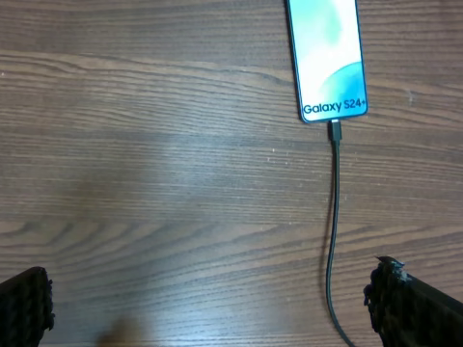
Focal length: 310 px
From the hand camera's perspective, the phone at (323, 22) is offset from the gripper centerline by 0.071 metres up.
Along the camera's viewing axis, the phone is 0.324 metres out.
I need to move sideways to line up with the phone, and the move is 0.127 metres right.
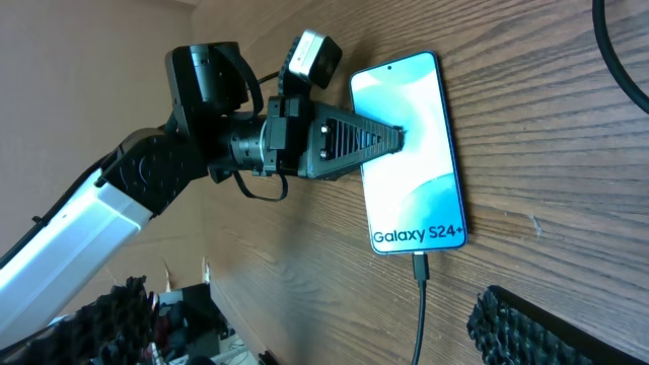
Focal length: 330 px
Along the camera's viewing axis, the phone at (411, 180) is 0.272 metres out.
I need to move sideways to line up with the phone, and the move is 0.073 metres right.
